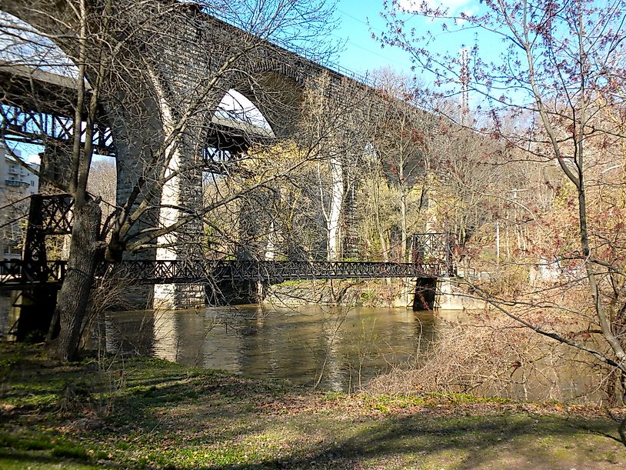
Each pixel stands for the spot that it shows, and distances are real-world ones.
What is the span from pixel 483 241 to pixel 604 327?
4085mm

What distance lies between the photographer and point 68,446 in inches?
181

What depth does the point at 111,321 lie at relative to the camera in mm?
16994

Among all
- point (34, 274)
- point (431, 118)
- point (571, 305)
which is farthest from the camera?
point (34, 274)

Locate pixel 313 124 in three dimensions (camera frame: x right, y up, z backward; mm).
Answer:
(8, 2243, -10858)

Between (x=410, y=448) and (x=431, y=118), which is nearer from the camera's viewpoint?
(x=410, y=448)

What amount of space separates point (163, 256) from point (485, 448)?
22.9 meters

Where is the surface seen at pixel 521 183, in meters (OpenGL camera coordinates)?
(5.28, 1.30, -13.56)

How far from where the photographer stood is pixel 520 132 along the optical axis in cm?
615

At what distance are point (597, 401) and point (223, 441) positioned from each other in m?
6.51

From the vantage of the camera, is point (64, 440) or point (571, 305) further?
point (571, 305)

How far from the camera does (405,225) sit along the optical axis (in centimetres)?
3098

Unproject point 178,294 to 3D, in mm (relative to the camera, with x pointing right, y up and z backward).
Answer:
(-6689, -2951, -26664)

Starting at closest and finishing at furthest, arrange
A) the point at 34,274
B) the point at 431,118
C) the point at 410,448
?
the point at 410,448 → the point at 431,118 → the point at 34,274

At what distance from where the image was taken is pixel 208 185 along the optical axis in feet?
38.3

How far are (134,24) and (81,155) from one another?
8.33 feet

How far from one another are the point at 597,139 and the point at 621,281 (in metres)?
2.28

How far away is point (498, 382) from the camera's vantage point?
9.40 metres

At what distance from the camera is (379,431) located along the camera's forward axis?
20.9 ft

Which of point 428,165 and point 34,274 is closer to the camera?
point 428,165

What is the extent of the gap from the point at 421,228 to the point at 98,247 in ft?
86.9

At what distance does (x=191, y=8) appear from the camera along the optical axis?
29.3 feet

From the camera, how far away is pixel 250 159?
384 inches
